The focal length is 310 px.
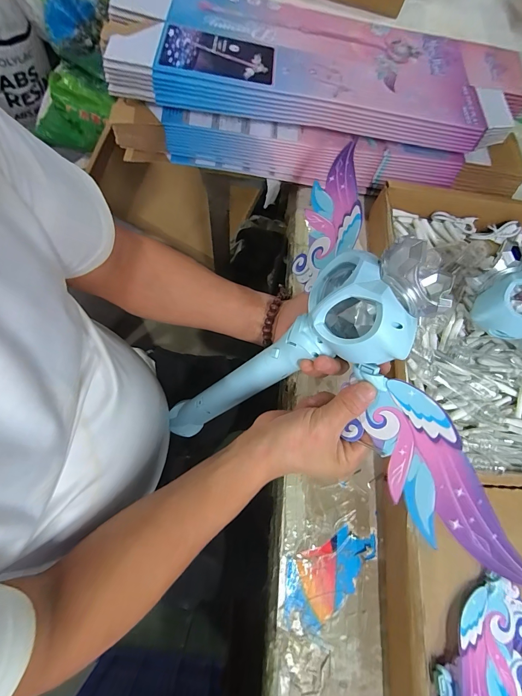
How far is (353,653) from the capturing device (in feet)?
0.96

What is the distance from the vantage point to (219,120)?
409 millimetres

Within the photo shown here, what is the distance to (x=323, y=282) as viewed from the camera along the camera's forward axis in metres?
0.27

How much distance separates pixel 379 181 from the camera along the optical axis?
46.3 cm

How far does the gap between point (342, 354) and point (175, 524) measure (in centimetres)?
19.8

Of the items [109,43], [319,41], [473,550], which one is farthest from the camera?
[319,41]

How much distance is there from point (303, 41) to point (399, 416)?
506mm

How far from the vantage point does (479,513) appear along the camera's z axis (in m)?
0.20

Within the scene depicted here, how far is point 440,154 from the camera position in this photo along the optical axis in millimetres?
429

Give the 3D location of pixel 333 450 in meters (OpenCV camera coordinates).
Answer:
(0.060, 0.086, 0.251)

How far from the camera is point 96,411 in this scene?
0.964 ft

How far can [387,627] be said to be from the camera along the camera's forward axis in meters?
0.30

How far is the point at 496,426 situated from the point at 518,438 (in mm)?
29

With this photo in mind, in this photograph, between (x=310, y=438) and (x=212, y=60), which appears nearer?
(x=310, y=438)

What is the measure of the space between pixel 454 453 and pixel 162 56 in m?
0.51

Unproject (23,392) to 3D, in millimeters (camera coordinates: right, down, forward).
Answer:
(-155, 30, 205)

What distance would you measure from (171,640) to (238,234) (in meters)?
1.08

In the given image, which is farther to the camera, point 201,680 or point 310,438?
point 201,680

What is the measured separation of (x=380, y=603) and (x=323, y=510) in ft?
0.35

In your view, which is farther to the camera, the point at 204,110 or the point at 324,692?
the point at 204,110

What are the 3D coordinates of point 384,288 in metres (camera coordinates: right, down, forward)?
(0.092, -0.043, 0.228)

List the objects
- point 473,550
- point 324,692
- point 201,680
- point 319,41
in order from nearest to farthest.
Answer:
point 473,550 → point 324,692 → point 319,41 → point 201,680

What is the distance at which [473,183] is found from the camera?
466 millimetres
